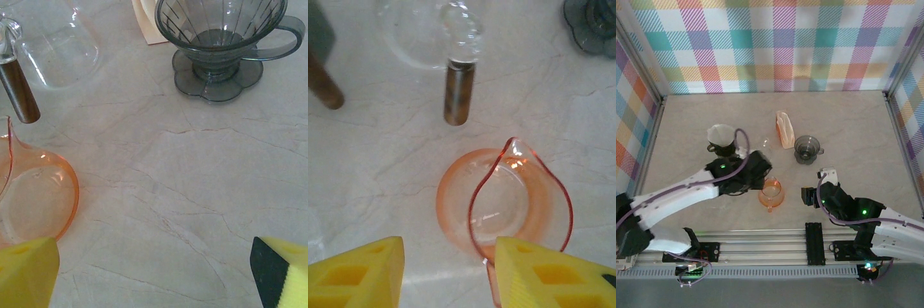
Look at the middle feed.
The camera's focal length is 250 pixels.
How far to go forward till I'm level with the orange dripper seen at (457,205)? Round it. Close to 13 cm.
